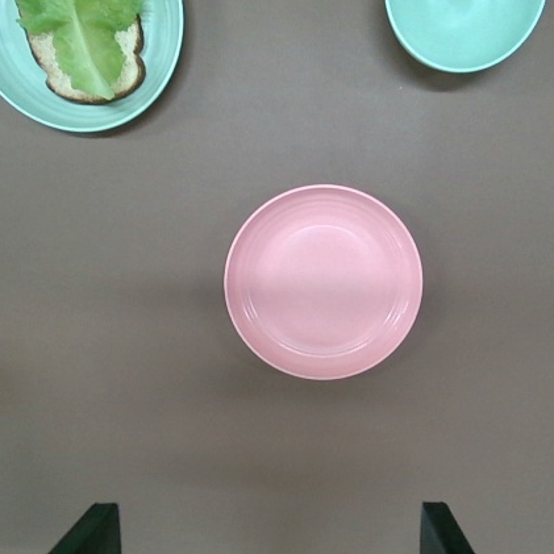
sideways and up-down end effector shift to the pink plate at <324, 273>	Right by 30 millimetres and up by 80 millimetres
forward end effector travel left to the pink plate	372 millimetres
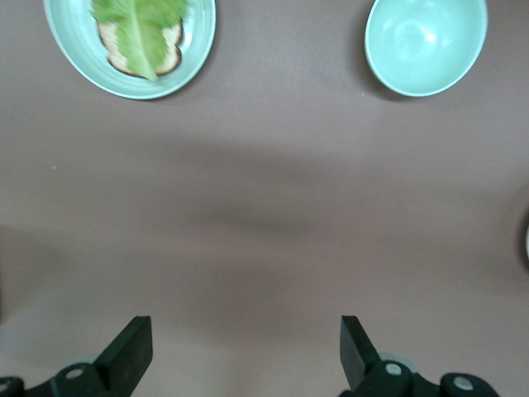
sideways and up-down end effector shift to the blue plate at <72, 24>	Left by 229 millimetres and up by 259 millimetres
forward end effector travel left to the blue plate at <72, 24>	249 millimetres
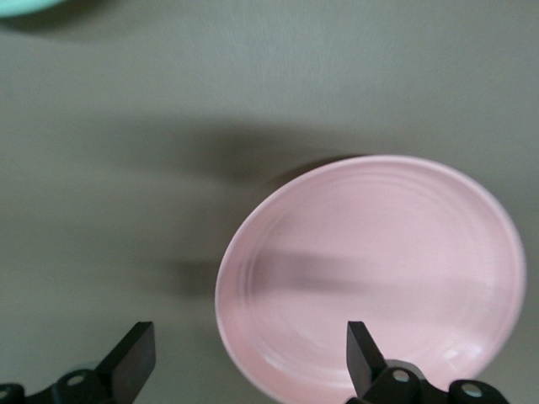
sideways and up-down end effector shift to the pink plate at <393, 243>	Right by 96 millimetres and up by 30 millimetres
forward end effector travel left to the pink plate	68 millimetres
